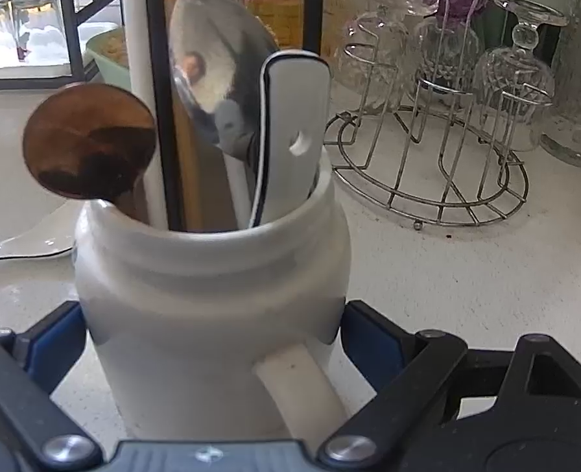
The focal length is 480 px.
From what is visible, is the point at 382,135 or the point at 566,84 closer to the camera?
the point at 566,84

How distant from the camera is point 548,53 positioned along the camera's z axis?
333 millimetres

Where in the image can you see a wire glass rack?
(431, 157)

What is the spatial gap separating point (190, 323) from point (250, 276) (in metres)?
0.017

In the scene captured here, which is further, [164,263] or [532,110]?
[532,110]

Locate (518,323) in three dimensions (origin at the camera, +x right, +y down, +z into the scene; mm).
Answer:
(134, 52, 254)

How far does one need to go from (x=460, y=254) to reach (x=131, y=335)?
238mm

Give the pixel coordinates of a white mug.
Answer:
(211, 306)

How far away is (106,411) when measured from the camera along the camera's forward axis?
0.196 meters

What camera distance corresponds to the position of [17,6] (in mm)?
409

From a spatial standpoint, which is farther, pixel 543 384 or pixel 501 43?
pixel 501 43

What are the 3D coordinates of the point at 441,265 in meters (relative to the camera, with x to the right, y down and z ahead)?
(0.094, 0.019, 0.285)

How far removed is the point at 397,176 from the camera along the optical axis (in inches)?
13.43

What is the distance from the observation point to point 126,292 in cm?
10.2

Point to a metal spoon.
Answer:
[220, 54]

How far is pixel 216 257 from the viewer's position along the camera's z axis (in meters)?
0.098

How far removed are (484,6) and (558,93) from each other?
0.094 metres

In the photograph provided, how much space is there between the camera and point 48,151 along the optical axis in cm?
9.6

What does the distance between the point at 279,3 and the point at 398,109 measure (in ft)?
0.503

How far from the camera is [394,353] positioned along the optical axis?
0.331ft

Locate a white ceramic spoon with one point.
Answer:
(292, 131)

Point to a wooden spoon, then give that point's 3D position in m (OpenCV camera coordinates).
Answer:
(91, 148), at (-0.043, -0.019, 0.097)
